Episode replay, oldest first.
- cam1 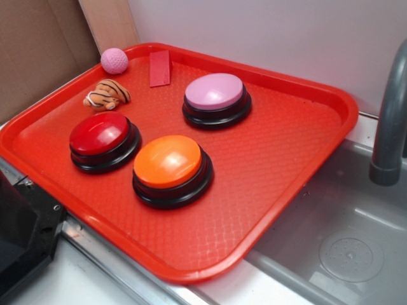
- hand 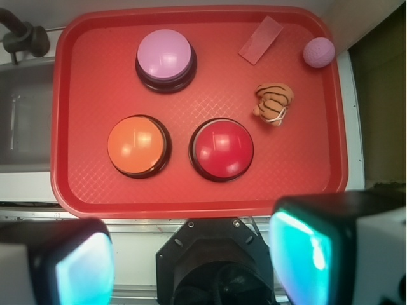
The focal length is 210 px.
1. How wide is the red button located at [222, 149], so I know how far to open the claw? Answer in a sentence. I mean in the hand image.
I'd estimate 8.3 centimetres.
